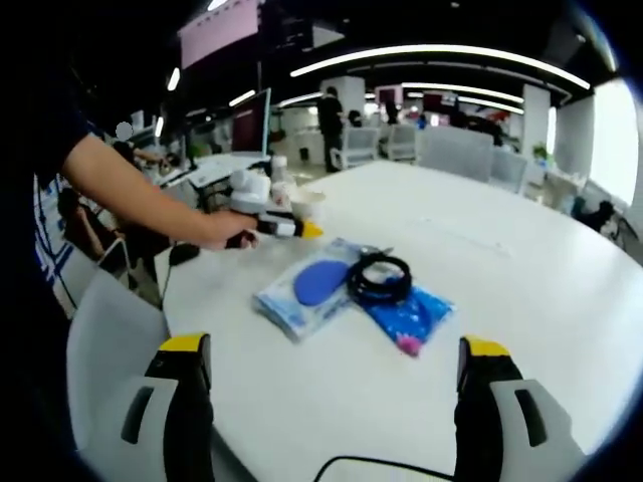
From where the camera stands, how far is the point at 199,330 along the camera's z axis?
27.4 cm

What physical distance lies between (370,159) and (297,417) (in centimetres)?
283.3

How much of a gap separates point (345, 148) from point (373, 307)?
2.495 meters

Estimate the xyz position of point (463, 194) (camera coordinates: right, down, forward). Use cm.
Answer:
(48.7, -18.5, 65.9)

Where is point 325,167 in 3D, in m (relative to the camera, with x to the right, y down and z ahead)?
(-0.110, -1.430, 3.761)

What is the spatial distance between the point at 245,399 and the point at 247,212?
28.6cm

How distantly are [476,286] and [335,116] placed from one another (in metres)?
3.348

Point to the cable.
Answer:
(379, 278)

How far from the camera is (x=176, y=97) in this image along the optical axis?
10.378 feet

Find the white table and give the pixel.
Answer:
(501, 261)

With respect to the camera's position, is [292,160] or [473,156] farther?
[292,160]

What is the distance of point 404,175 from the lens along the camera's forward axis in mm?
862

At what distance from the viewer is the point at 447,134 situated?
3.326ft

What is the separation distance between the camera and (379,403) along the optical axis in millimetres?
183

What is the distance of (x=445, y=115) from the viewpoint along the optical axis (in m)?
2.486

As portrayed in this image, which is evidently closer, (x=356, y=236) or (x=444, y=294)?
(x=444, y=294)

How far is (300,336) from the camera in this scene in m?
0.261

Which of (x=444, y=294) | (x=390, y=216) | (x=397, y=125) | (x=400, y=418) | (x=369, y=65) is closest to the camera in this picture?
(x=400, y=418)

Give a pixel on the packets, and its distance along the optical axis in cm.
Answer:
[317, 294], 32.0 cm

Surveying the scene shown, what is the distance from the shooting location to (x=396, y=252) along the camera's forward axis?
0.409m

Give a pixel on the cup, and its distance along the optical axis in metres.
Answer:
(304, 205), 0.391 metres

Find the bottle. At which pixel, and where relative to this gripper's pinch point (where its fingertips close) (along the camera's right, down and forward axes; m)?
[278,180], offset (-0.130, -0.202, 0.332)
